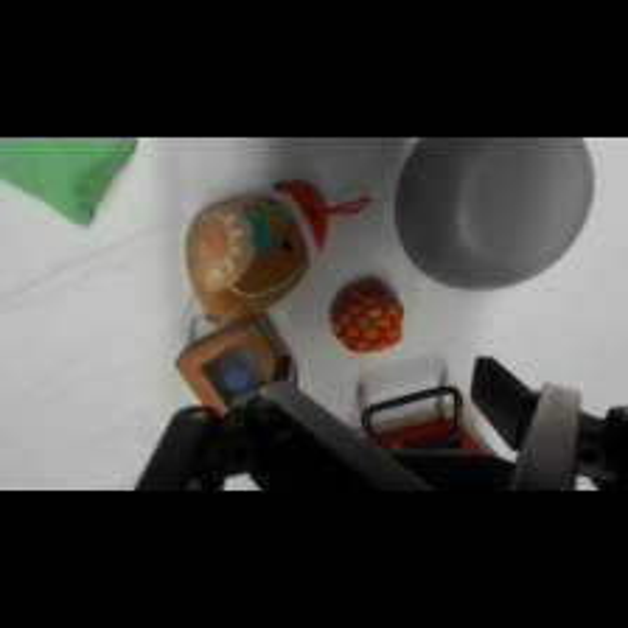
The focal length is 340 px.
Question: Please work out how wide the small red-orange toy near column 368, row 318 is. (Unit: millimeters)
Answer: Something like 64 mm.

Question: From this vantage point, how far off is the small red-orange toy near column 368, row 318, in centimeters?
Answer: Close to 30.7 cm.

